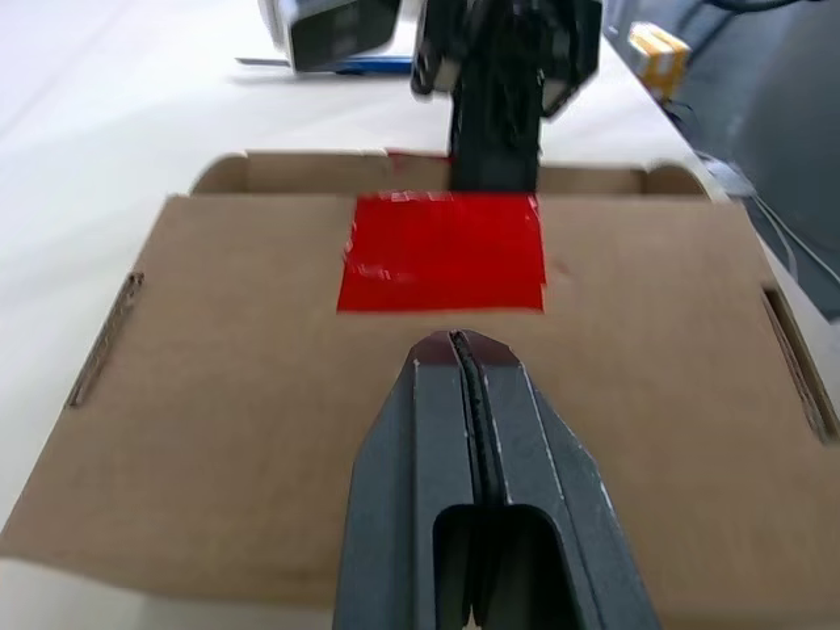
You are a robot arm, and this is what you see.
> What width must the gripper clear to close on the red tape? Report lengths in meters. Leave out the unit.
0.047
> Which of the red tape and the box at (190, 478) is at the front, depth-wise?
box
